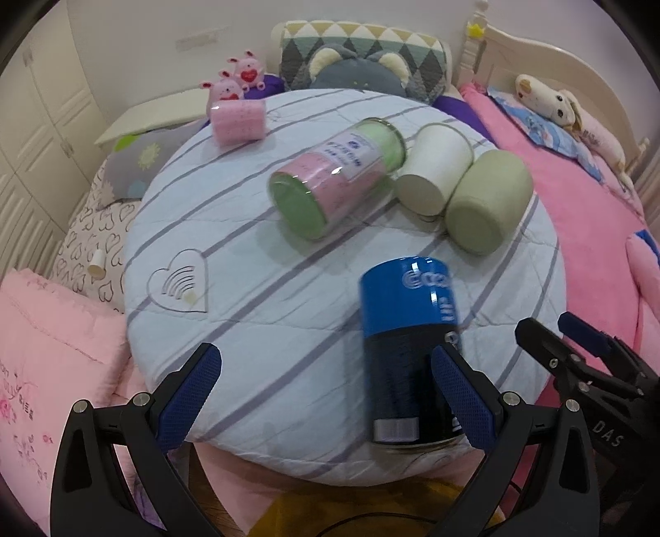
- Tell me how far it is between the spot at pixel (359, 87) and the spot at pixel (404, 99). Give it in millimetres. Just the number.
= 434
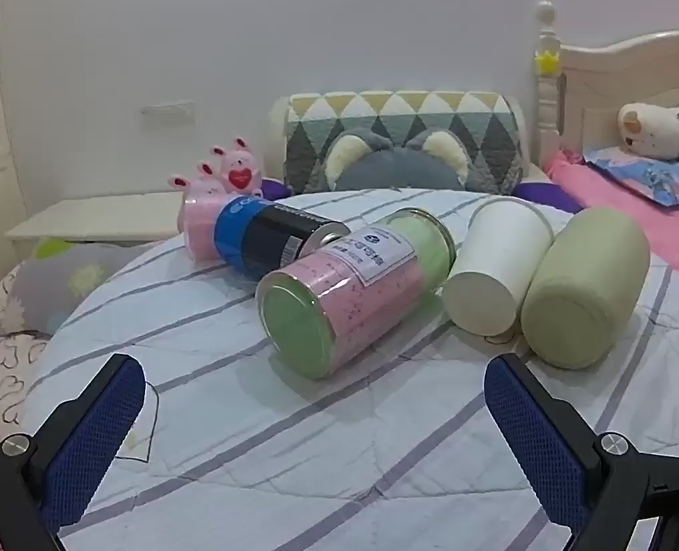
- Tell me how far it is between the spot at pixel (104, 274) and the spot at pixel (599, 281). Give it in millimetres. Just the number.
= 1077
